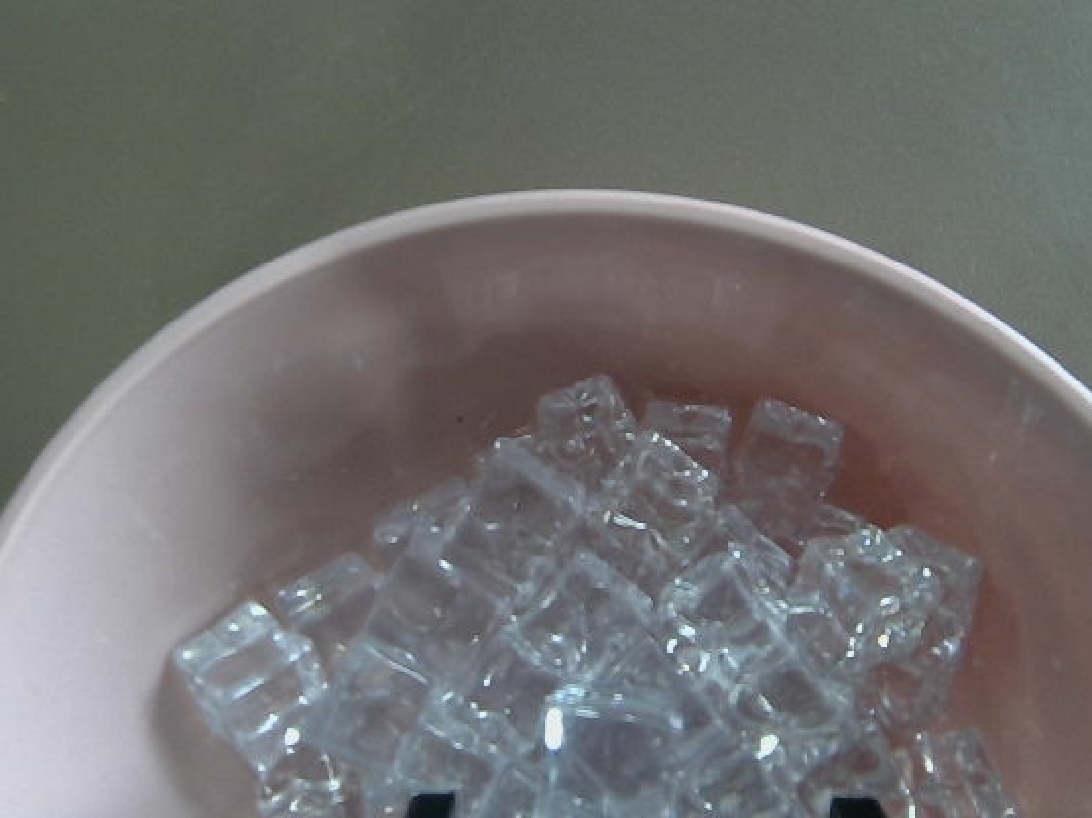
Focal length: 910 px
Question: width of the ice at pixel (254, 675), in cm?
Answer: It's about 2.7 centimeters across.

